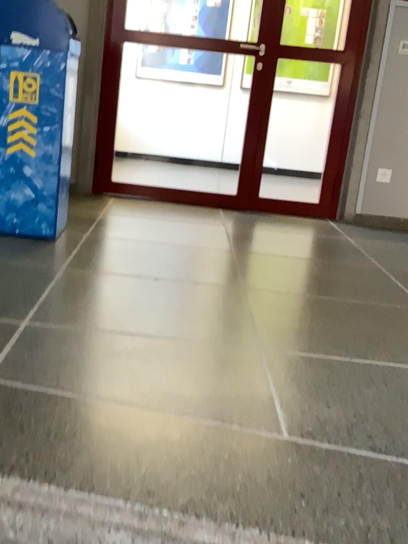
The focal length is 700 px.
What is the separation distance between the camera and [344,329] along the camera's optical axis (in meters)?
2.45

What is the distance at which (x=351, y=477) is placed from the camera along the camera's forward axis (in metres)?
1.49

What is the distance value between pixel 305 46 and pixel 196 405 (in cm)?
357

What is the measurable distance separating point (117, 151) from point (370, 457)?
11.6 feet

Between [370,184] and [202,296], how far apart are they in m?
2.48

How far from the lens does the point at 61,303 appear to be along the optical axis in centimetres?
234

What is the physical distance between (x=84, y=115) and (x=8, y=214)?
1638 millimetres

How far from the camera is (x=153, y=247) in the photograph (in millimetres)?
3283

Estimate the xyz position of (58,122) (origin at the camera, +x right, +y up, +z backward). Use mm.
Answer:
(-671, 690, -3187)

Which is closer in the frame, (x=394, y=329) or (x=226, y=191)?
(x=394, y=329)

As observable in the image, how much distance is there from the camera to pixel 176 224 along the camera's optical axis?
3.96m

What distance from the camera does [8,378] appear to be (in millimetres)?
1752

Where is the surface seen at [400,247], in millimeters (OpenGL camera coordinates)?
(1099, 141, -4009)

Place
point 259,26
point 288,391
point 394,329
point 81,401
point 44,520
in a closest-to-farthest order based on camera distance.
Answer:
point 44,520 < point 81,401 < point 288,391 < point 394,329 < point 259,26

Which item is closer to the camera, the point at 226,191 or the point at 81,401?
the point at 81,401

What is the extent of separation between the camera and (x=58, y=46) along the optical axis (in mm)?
3078

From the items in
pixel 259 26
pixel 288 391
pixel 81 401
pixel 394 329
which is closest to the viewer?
pixel 81 401

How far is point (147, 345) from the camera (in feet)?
6.74

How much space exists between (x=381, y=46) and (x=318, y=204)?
1084 mm

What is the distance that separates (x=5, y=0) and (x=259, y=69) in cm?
186

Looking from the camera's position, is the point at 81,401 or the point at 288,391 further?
the point at 288,391

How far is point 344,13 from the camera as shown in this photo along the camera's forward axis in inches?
179

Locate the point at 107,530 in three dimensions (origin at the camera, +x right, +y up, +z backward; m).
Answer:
(-0.18, -0.49, -1.36)
